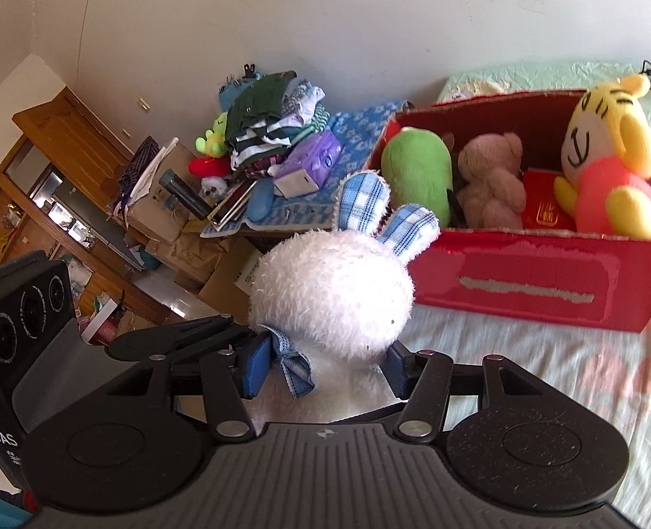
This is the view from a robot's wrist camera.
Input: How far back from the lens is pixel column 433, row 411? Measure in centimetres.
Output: 6.0 centimetres
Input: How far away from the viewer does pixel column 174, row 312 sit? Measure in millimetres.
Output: 2548 millimetres
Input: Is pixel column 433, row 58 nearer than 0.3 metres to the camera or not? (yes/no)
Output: no
